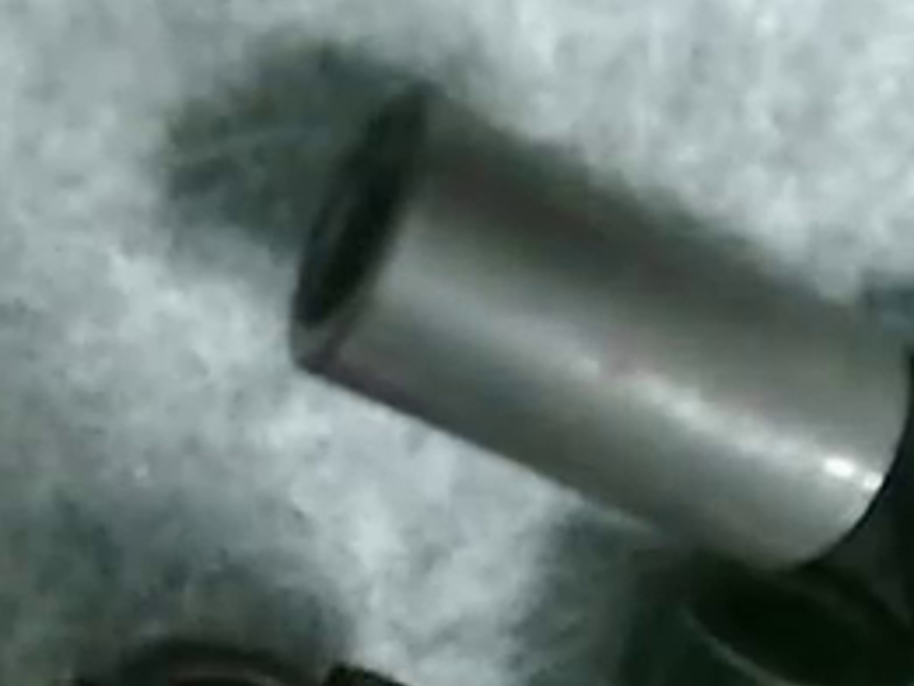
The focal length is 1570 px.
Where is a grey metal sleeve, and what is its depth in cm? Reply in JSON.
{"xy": [488, 292], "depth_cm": 8.8}
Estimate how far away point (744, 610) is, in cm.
10.9
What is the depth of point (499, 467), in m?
0.112
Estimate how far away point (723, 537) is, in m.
0.098
